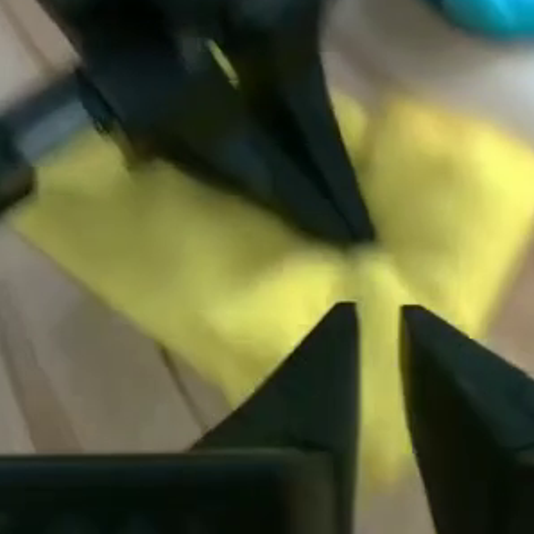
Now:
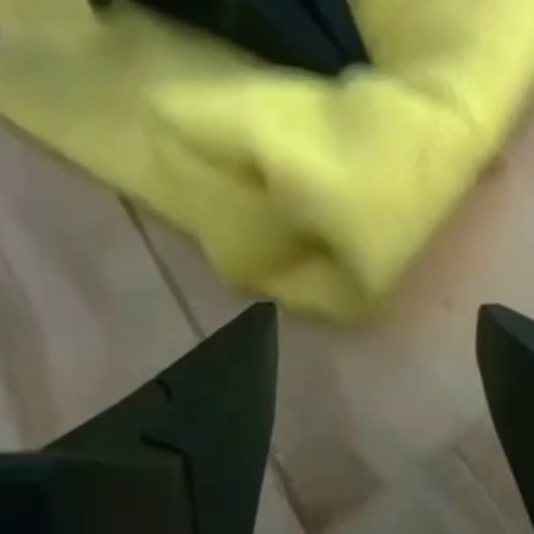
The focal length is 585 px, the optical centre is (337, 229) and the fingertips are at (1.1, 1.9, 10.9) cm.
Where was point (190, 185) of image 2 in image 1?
[220, 346]
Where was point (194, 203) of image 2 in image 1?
[222, 364]
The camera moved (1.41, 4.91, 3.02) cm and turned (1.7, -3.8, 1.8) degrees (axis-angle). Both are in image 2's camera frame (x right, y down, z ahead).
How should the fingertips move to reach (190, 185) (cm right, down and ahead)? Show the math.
In image 1: (220, 346)
Lens distortion: small
Corrected for the turn = (220, 346) rotated by (-1.7, 3.8, -1.8) degrees = (263, 366)
Disparity in y = 366 - 185 = 181 px
Pixels from centre = 366 - 229 = 137 px
Depth = (focal length × move down - pixels from centre × move ahead) / disparity = (585 × 4.91 - 137 × 3.02) / 181 = (2872.35 - 413.74) / 181 = 2458.61 / 181 = 13.6 cm
Right of the camera = (x - centre x) × depth / focal length = (190 - 337) × 13.6 / 585 = -3.4 cm
Down from the camera = (y - centre y) × depth / focal length = (185 - 229) × 13.6 / 585 = -1.0 cm
From the fingertips = (right, down, depth) - fingertips = (-3.4, -1.0, 13.6) - (1.1, 1.9, 10.9) = (-4.5, -2.9, 2.7) cm
Between the fingers? no
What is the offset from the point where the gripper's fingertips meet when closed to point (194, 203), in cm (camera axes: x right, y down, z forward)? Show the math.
In image 1: (222, 364)
Lens distortion: small
Corrected for the turn = (222, 364) rotated by (-1.7, 3.8, -1.8) degrees = (266, 384)
Disparity in y = 384 - 203 = 181 px
Pixels from centre = 384 - 229 = 155 px
Depth = (focal length × move down - pixels from centre × move ahead) / disparity = (585 × 4.91 - 155 × 3.02) / 181 = (2872.35 - 468.1) / 181 = 2404.25 / 181 = 13.3 cm
Right of the camera = (x - centre x) × depth / focal length = (194 - 337) × 13.3 / 585 = -3.3 cm
Down from the camera = (y - centre y) × depth / focal length = (203 - 229) × 13.3 / 585 = -0.6 cm
From the fingertips = (right, down, depth) - fingertips = (-3.3, -0.6, 13.3) - (1.1, 1.9, 10.9) = (-4.4, -2.5, 2.4) cm
Between the fingers? no
